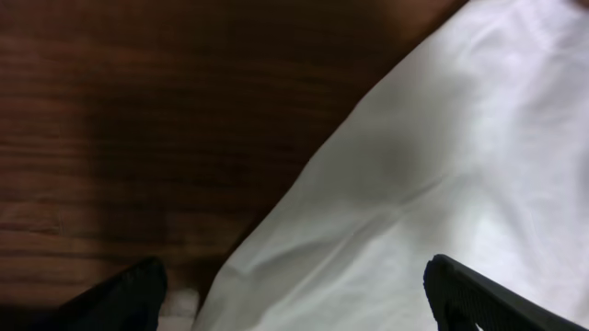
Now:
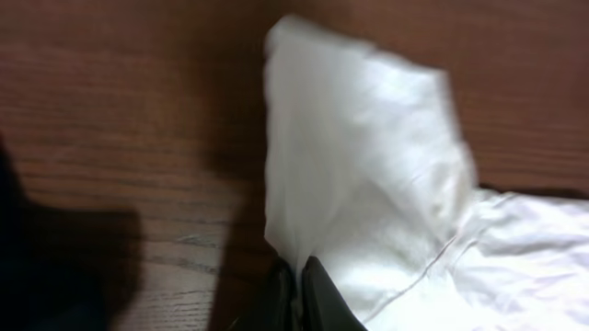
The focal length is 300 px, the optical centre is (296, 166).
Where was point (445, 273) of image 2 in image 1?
out of view
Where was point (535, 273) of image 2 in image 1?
out of view
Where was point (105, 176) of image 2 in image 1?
[90, 249]
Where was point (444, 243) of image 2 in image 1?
out of view
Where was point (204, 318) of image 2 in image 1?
out of view
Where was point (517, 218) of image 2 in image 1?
out of view
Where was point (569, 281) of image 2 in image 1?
out of view
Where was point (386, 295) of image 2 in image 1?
out of view
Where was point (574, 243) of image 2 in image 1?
out of view
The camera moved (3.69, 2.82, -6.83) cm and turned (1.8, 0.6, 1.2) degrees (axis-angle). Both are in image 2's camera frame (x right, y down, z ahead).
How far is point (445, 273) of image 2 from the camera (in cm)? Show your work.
Same point in image 1: out of view, so can't triangulate
Estimated depth ≈ 20.7 cm
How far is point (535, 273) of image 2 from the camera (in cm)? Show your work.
Same point in image 1: out of view, so can't triangulate
Estimated depth ≈ 22.2 cm
